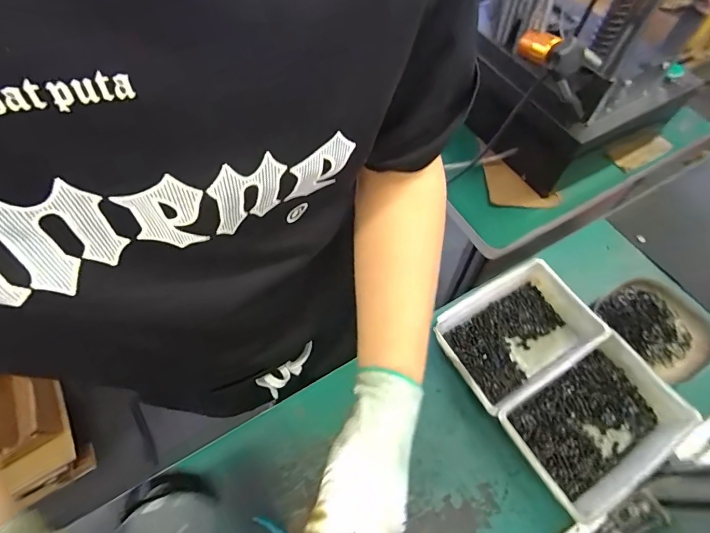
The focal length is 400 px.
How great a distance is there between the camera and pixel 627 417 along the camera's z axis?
503 mm

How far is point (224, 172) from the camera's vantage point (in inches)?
7.54

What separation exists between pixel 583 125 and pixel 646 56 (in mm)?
116

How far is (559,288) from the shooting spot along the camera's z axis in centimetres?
55.9

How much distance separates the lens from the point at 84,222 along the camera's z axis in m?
0.195

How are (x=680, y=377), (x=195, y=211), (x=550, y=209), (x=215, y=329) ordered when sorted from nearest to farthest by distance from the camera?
(x=195, y=211)
(x=215, y=329)
(x=680, y=377)
(x=550, y=209)

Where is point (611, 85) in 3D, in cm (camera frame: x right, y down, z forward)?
(34.9, -24.5, 53.9)

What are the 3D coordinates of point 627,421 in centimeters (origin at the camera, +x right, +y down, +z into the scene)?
(34.4, 19.5, 50.0)

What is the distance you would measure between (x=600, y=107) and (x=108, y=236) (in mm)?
636

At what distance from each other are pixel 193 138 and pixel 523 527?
0.524 m

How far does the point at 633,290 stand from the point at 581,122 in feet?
0.848

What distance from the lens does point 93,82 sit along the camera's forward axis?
0.139 m

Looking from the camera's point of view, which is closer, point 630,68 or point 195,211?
point 195,211

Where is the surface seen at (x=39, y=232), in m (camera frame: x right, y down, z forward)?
(-0.148, -0.016, 0.185)

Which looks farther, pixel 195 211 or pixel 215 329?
pixel 215 329

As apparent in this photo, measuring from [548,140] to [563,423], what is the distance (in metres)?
0.399

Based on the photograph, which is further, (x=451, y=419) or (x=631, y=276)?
(x=631, y=276)

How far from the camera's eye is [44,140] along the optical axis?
0.149 meters

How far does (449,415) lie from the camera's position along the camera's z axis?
0.524m

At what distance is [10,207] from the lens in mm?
169

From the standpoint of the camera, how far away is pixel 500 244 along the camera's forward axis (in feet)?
2.124

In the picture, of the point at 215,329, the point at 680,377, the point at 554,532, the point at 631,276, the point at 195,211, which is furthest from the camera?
the point at 631,276
